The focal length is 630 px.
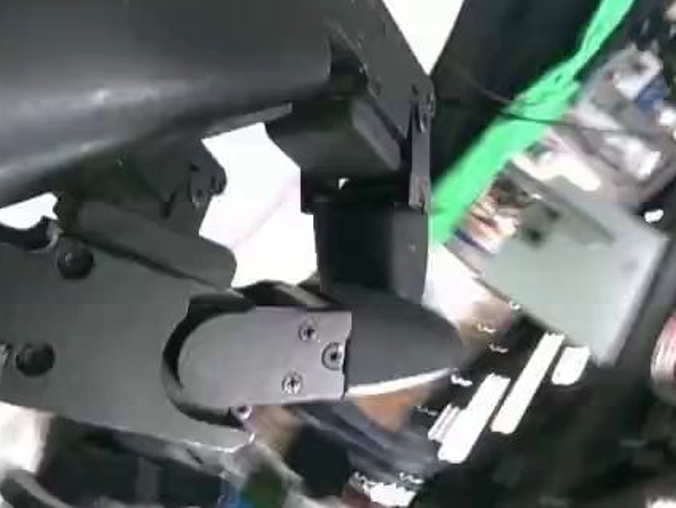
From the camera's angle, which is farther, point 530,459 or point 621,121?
point 621,121

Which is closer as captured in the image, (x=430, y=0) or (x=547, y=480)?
(x=430, y=0)

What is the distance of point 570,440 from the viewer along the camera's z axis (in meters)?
3.529

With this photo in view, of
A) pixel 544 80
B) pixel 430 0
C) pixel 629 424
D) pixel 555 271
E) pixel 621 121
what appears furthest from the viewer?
pixel 621 121

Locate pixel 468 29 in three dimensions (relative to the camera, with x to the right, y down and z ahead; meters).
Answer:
(0.178, -0.307, 0.854)

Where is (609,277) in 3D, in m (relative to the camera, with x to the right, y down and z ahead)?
(0.598, 0.053, 1.373)

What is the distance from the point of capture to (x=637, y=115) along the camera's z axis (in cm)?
550.0

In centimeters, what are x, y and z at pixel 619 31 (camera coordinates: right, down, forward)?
(48.1, -38.2, 106.3)

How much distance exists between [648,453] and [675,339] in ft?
2.502

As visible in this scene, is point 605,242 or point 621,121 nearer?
point 605,242

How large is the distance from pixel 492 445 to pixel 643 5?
364.5 cm

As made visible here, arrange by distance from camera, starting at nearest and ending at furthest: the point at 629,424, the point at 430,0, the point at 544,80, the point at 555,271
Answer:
the point at 430,0
the point at 544,80
the point at 555,271
the point at 629,424

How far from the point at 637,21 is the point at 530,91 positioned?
40.9cm

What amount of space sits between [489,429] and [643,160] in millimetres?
2791

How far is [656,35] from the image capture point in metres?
1.171

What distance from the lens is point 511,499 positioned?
3.568 meters

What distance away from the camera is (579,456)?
3370mm

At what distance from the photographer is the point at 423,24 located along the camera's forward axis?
0.538 meters

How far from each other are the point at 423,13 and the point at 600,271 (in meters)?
1.030

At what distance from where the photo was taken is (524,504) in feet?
11.313

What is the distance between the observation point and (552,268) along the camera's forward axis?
138.5 centimetres

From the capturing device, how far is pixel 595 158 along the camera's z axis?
18.034 feet

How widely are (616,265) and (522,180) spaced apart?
0.994 ft
